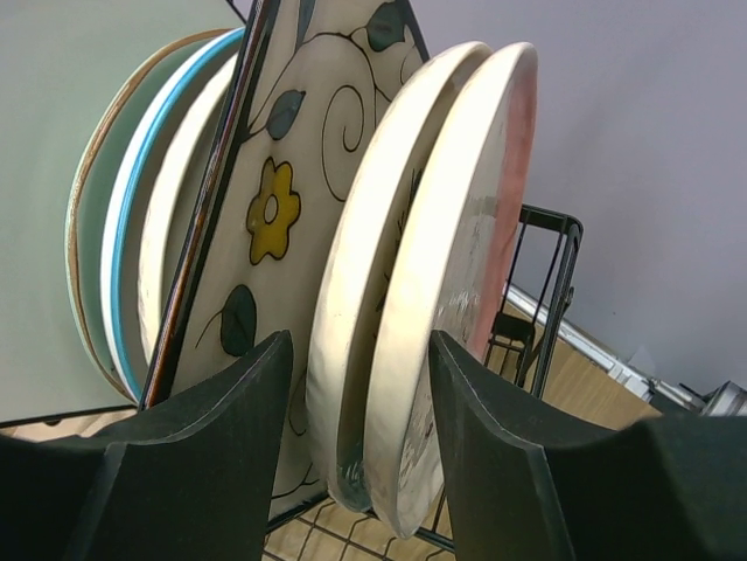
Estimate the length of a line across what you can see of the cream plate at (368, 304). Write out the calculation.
True span: about 14.0 cm
Edge pixels: (323, 476), (435, 57)
Apparent span = sqrt((435 - 323)^2 + (476 - 57)^2) = 434 px
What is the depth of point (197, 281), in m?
0.109
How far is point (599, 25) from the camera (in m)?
0.321
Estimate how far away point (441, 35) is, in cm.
41.7
